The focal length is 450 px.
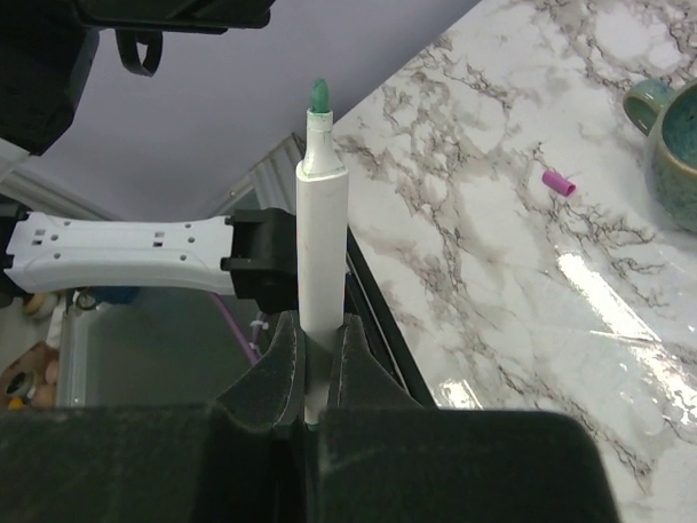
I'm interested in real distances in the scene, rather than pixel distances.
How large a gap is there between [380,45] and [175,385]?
1.792 feet

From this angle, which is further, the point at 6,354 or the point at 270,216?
the point at 6,354

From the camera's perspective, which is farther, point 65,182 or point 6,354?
point 6,354

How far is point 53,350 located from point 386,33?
223.1cm

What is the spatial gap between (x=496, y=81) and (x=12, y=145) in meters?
0.470

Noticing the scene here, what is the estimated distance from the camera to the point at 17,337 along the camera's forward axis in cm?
250.2

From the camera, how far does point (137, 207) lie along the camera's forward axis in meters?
0.699

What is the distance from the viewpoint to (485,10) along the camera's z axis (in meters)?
0.573

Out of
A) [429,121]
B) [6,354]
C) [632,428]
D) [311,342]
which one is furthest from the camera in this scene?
[6,354]

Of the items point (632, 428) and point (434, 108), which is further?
point (434, 108)

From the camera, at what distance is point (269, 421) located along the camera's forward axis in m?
0.065

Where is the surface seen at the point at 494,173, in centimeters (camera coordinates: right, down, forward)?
(15.2, -9.2, 46.9)

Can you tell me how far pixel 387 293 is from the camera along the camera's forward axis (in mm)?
482

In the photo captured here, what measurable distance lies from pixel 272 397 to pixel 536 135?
45.8 cm

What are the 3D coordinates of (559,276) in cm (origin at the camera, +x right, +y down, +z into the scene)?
(18.3, 1.3, 39.1)

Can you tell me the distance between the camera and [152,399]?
62.2cm

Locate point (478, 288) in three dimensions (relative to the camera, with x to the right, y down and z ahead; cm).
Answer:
(12.4, 2.6, 42.7)

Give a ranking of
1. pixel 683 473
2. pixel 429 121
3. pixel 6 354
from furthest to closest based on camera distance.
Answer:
pixel 6 354 → pixel 429 121 → pixel 683 473

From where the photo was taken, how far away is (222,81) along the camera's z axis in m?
0.597

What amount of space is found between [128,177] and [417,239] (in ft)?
1.451

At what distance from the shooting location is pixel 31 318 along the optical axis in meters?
2.506

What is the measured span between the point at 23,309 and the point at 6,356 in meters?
0.272

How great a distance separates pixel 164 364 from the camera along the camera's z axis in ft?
2.098
